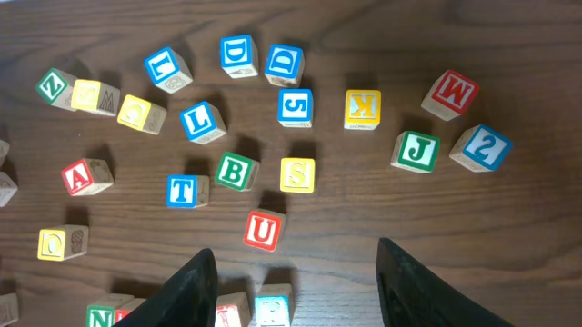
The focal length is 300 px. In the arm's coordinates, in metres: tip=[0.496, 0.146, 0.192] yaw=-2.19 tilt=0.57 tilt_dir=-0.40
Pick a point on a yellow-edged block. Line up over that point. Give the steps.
Yellow-edged block: at (362, 99)
Spot straight below the gripper: (317, 223)
Offset right in the picture ≈ 0.042 m
Offset up in the picture ≈ 0.110 m
Picture right, in the arm's axes = (cos(yaw), sin(yaw)) = (cos(-2.19), sin(-2.19)) = (-0.580, -0.814)
Picture up, in the arm's axes = (-sin(yaw), cos(yaw)) = (0.814, -0.580)
Move = offset right × picture right + offset up × picture up = 0.042 × (-0.580, -0.814) + 0.110 × (0.814, -0.580) = (0.065, -0.098) m
Target = tip + move = (0.496, 0.146) + (0.065, -0.098) = (0.561, 0.048) m
Distance to move = √(0.065² + (-0.098)²) = 0.118 m
Lined up before the move (within 0.02 m)? 0.118 ≥ 0.02, so no
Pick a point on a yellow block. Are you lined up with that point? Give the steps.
Yellow block: at (297, 167)
Spot straight below the gripper: (317, 223)
Offset right in the picture ≈ -0.015 m
Offset up in the picture ≈ 0.051 m
Picture right, in the arm's axes = (cos(yaw), sin(yaw)) = (cos(-2.19), sin(-2.19)) = (-0.580, -0.814)
Picture up, in the arm's axes = (-sin(yaw), cos(yaw)) = (0.814, -0.580)
Move = offset right × picture right + offset up × picture up = -0.015 × (-0.580, -0.814) + 0.051 × (0.814, -0.580) = (0.050, -0.017) m
Target = tip + move = (0.496, 0.146) + (0.050, -0.017) = (0.546, 0.129) m
Distance to move = √(0.050² + (-0.017)²) = 0.053 m
Lined up (within 0.02 m)? 0.053 ≥ 0.02, so no
